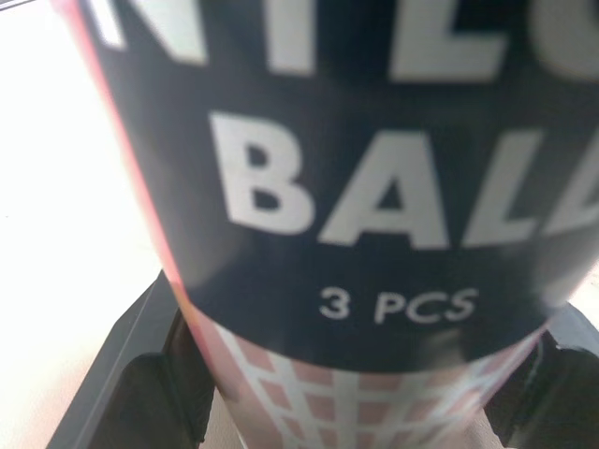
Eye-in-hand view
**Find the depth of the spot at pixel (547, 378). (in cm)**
6.2 centimeters

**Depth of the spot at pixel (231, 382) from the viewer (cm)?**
6.4 centimeters

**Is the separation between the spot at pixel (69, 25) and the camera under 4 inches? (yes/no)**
yes

